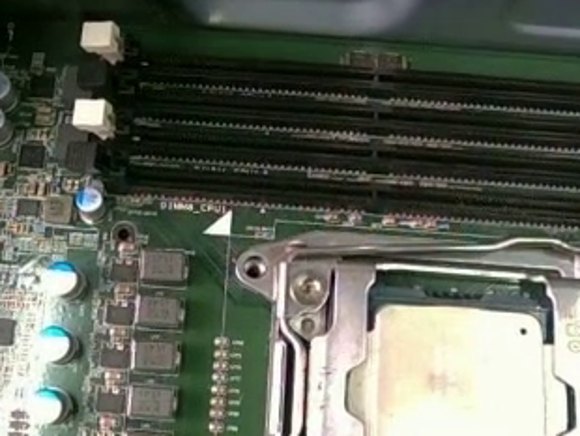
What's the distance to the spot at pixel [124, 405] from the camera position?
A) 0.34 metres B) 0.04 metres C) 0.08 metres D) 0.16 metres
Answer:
D
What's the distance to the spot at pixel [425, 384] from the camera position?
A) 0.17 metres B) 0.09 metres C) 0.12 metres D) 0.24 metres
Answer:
A
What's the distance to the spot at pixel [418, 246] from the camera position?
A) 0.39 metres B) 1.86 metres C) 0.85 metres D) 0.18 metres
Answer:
D
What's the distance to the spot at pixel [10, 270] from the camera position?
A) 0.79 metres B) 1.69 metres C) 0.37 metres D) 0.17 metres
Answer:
D
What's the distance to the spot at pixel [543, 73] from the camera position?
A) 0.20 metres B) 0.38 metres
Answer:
A
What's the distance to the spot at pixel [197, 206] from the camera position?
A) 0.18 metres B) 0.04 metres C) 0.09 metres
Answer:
A
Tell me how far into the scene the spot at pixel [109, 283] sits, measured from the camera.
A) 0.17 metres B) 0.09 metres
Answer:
A
